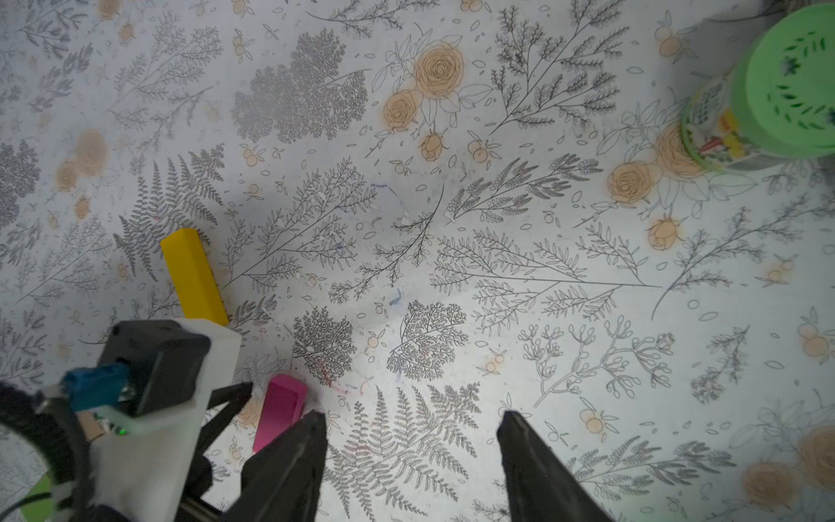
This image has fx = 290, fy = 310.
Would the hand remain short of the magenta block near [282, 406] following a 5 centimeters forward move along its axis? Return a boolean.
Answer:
True
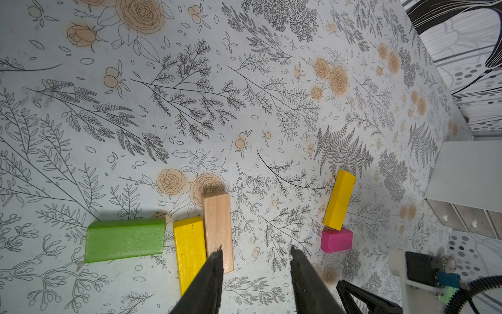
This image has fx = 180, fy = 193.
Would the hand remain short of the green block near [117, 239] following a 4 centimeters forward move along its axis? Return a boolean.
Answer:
True
